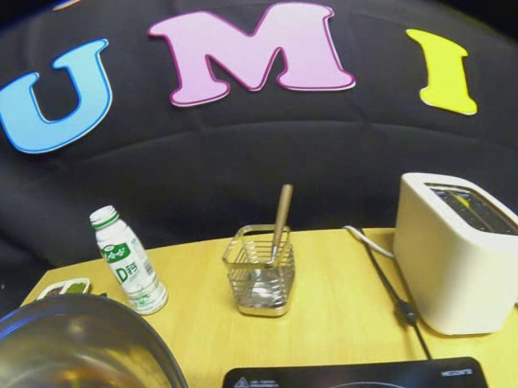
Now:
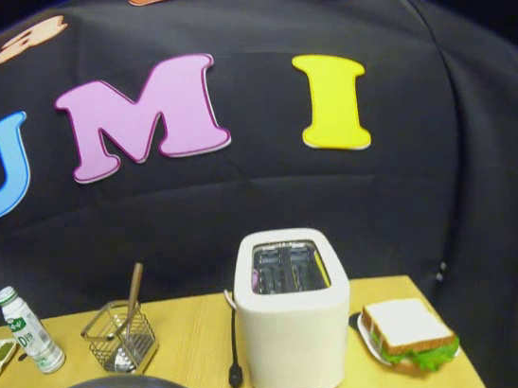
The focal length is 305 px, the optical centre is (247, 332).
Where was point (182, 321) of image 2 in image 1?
[312, 256]
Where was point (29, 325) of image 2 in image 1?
[134, 253]
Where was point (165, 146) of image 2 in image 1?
[284, 78]
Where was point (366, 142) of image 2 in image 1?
[473, 110]
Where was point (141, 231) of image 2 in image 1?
[249, 162]
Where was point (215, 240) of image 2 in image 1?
[329, 178]
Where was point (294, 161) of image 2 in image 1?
[412, 114]
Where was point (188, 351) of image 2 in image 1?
[335, 287]
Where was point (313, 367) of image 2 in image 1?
[494, 307]
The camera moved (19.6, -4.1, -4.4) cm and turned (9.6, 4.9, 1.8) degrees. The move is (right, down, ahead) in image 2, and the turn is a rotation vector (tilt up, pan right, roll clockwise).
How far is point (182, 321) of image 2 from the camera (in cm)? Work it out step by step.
In image 1: (312, 256)
Lens distortion: too large to triangulate
Depth by eye: about 59.1 cm
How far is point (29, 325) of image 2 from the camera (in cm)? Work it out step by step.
In image 1: (134, 253)
Lens distortion: too large to triangulate
Depth by eye: about 45.8 cm
